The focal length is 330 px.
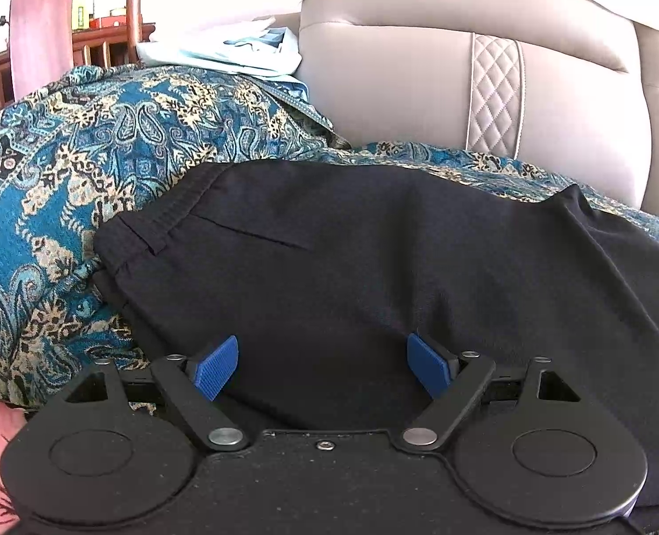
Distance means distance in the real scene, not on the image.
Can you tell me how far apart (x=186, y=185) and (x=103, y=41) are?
1025 mm

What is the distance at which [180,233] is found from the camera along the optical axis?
22.2 centimetres

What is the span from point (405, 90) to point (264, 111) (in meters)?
0.229

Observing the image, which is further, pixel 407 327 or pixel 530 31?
pixel 530 31

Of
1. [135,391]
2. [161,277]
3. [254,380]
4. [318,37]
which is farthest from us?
[318,37]

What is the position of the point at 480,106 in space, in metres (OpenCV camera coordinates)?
(0.236, -0.250, 0.433)

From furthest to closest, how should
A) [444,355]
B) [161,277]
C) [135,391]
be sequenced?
[161,277] > [444,355] > [135,391]

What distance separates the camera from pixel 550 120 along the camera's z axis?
40.0cm

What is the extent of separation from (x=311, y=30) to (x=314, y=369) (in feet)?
2.079

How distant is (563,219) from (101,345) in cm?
34.0

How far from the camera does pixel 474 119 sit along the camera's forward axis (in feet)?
1.458

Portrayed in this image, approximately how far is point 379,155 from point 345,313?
0.388 m

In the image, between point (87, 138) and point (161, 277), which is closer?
point (161, 277)

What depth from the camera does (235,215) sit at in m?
0.232

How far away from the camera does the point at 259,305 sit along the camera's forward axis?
17.9cm

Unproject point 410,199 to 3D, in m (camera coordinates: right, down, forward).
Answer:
(0.057, -0.048, 0.225)

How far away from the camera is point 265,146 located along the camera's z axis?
0.425 m

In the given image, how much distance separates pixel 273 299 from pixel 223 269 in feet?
0.142

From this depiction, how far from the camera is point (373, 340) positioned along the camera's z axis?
0.153 metres

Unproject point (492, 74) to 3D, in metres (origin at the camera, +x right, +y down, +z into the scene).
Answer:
(0.259, -0.304, 0.410)

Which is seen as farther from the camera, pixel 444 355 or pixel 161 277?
pixel 161 277

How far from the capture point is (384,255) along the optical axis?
199 mm

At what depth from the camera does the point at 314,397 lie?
13.5 cm
